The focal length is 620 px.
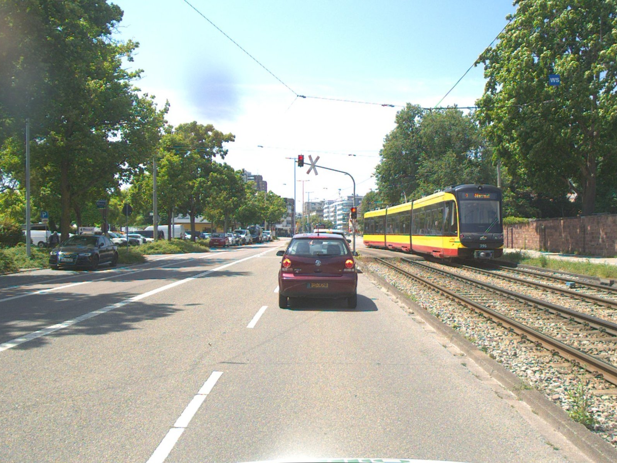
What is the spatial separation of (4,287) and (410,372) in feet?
52.7

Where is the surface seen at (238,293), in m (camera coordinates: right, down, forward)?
(-1.73, 1.46, 15.57)

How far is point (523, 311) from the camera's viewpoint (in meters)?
12.5

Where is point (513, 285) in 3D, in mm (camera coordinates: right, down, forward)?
(6077, 1533, 18319)

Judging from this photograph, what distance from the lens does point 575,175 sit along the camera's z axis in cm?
3661

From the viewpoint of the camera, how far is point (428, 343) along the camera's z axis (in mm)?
8531

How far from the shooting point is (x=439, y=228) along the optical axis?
3021 cm

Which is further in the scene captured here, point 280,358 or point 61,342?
point 61,342

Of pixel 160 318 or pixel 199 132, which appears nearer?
pixel 160 318

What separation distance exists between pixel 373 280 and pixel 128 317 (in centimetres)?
1075

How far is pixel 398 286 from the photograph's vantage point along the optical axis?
55.7ft

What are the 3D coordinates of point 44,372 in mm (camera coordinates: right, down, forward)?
(-2870, 1456, 6877)

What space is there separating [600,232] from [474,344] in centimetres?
2712

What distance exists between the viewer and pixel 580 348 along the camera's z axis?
7.61 metres

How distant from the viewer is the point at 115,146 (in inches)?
1238

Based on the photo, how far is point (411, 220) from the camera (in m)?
39.5

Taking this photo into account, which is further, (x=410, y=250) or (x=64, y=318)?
(x=410, y=250)

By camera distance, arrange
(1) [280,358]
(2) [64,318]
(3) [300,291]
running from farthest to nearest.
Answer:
1. (3) [300,291]
2. (2) [64,318]
3. (1) [280,358]

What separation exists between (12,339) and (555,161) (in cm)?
2962

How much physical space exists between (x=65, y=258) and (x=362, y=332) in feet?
65.9

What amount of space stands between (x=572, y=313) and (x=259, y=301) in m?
6.47

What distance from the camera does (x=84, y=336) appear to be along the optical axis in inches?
361

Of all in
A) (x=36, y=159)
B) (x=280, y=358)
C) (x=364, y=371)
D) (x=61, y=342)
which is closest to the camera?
(x=364, y=371)
